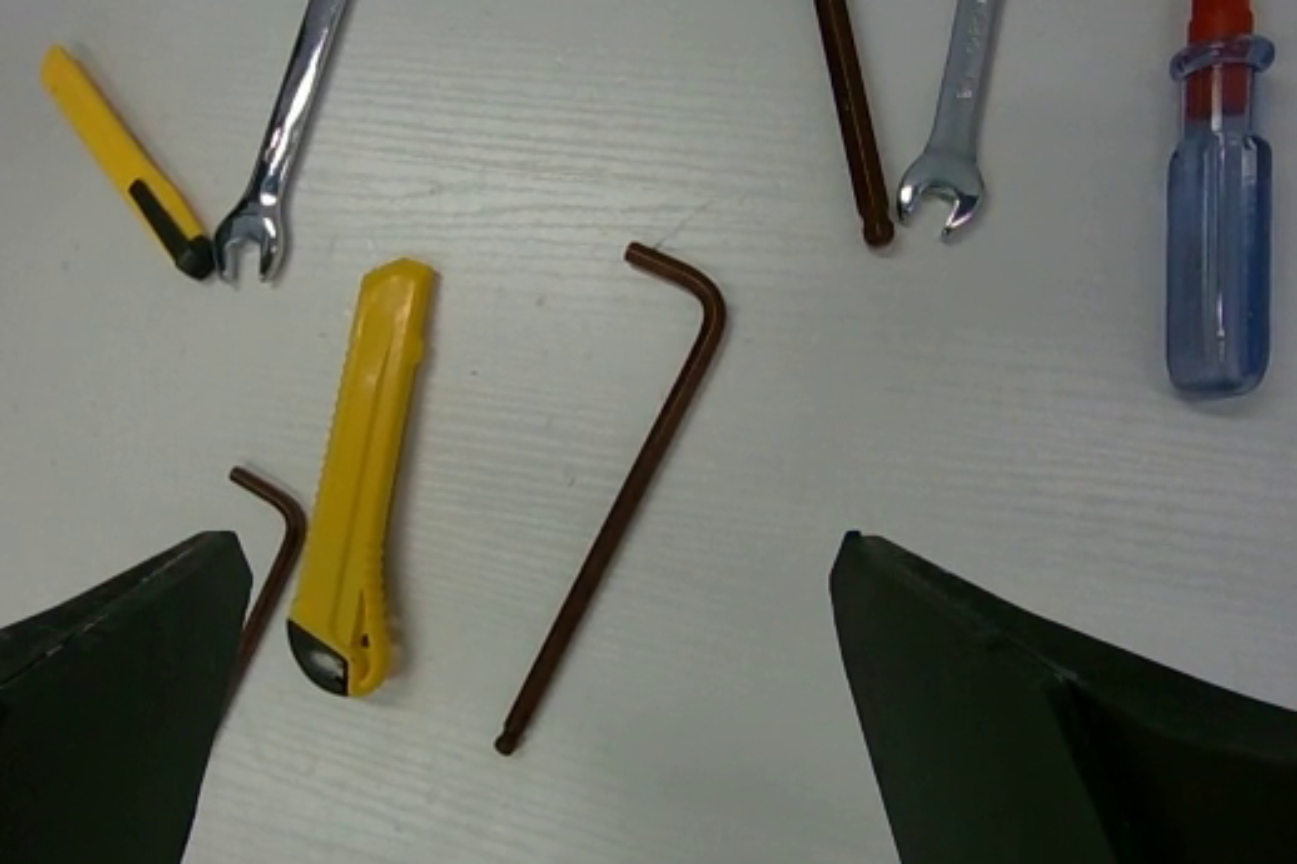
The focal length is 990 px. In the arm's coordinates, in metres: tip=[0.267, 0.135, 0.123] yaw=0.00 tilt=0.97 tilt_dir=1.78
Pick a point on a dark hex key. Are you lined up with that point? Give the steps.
Dark hex key: pixel (629, 494)
Spot straight below the gripper: (674, 531)
Gap right in the picture: about -0.012 m
Gap up in the picture: about 0.010 m
Picture right, in the arm's axes = (cos(yaw), sin(yaw)) = (cos(0.00), sin(0.00)) = (1.000, 0.000)
Picture up, in the arm's axes = (-sin(yaw), cos(yaw)) = (0.000, 1.000)
Move = gap right * picture right + gap up * picture up = -0.012 * (1.000, 0.000) + 0.010 * (0.000, 1.000) = (-0.012, 0.010) m
Target = tip + move = (0.267, 0.135) + (-0.012, 0.010) = (0.255, 0.145) m
Length of the move = sqrt((-0.012)^2 + 0.010^2) = 0.016 m
Lined up (within 0.02 m)? 0.016 < 0.02, so yes
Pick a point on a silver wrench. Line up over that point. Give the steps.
Silver wrench: pixel (316, 58)
Spot straight below the gripper: (674, 531)
Gap right in the picture: about -0.109 m
Gap up in the picture: about 0.147 m
Picture right, in the arm's axes = (cos(yaw), sin(yaw)) = (cos(0.00), sin(0.00)) = (1.000, 0.000)
Picture up, in the arm's axes = (-sin(yaw), cos(yaw)) = (0.000, 1.000)
Move = gap right * picture right + gap up * picture up = -0.109 * (1.000, 0.000) + 0.147 * (0.000, 1.000) = (-0.109, 0.147) m
Target = tip + move = (0.267, 0.135) + (-0.109, 0.147) = (0.158, 0.282) m
Length of the move = sqrt((-0.109)^2 + 0.147^2) = 0.183 m
Lined up already (within 0.02 m)? 0.183 >= 0.02, so no
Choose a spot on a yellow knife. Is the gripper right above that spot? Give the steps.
Yellow knife: pixel (366, 477)
Spot straight below the gripper: (674, 531)
Gap right in the picture: about -0.087 m
Gap up in the picture: about 0.016 m
Picture right, in the arm's axes = (cos(yaw), sin(yaw)) = (cos(0.00), sin(0.00)) = (1.000, 0.000)
Picture up, in the arm's axes = (-sin(yaw), cos(yaw)) = (0.000, 1.000)
Move = gap right * picture right + gap up * picture up = -0.087 * (1.000, 0.000) + 0.016 * (0.000, 1.000) = (-0.087, 0.016) m
Target = tip + move = (0.267, 0.135) + (-0.087, 0.016) = (0.180, 0.151) m
Length of the move = sqrt((-0.087)^2 + 0.016^2) = 0.088 m
Lined up (within 0.02 m)? 0.088 >= 0.02, so no
